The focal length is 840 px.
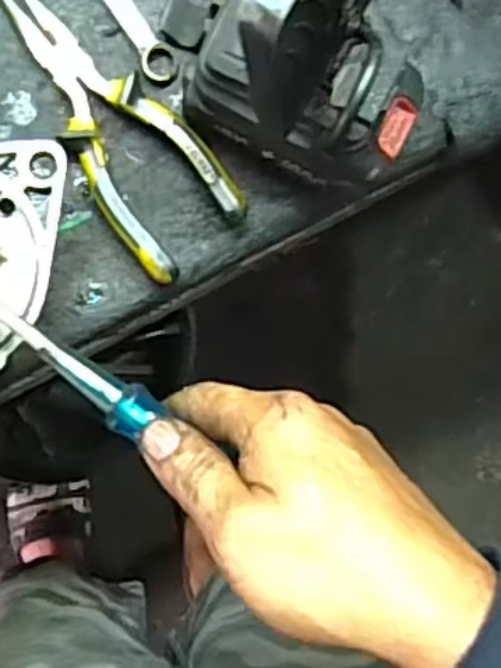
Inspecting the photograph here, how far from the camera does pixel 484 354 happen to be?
4.419 feet

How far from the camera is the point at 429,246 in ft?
4.322

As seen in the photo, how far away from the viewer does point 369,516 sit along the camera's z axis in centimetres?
30.4

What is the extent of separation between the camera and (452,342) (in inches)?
52.97

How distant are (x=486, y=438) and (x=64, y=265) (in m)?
1.023

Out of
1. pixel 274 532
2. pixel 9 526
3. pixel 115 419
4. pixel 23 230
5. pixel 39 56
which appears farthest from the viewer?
pixel 9 526

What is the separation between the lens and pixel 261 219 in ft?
1.557

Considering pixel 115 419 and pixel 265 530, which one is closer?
pixel 265 530

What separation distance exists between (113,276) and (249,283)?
2.779 ft

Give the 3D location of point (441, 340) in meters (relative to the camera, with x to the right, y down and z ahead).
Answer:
(0.295, 0.007, 1.344)

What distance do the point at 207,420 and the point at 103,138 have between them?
19.7 cm

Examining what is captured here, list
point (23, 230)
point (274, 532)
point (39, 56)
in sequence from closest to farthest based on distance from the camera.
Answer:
point (274, 532)
point (23, 230)
point (39, 56)

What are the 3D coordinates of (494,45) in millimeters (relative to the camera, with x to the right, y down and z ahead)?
(143, -169, 486)

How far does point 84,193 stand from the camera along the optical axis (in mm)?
464

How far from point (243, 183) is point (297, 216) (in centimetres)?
3.7

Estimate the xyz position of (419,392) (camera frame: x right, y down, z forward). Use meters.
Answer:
(0.260, 0.087, 1.351)

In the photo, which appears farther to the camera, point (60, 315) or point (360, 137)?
point (60, 315)

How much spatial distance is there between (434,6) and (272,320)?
2.807 feet

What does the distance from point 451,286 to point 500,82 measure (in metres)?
0.861

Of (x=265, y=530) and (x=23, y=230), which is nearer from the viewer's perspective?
(x=265, y=530)

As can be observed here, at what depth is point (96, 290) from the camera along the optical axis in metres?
0.465

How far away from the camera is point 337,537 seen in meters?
0.300

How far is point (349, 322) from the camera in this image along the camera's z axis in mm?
1315
